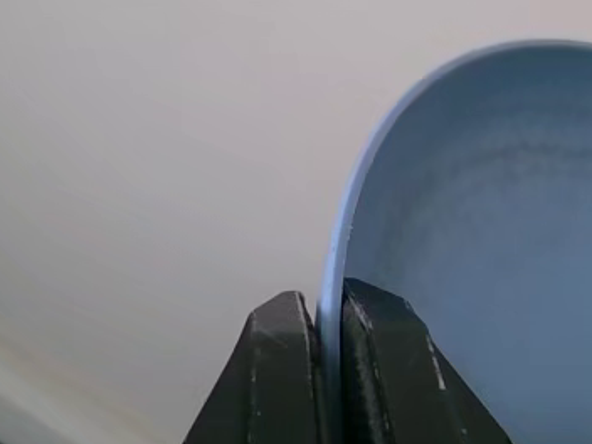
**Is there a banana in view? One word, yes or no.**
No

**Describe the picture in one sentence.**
Two dark gripper fingers are closed on the rim of a round blue plate or shallow dish, against a plain off-white background.

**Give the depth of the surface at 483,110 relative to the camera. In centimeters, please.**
14.2 cm

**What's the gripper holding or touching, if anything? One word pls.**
Plate

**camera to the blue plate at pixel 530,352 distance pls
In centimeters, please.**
14.1 cm

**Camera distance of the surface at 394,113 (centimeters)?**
11.8 cm

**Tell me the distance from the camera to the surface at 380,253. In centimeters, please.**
12.2 cm

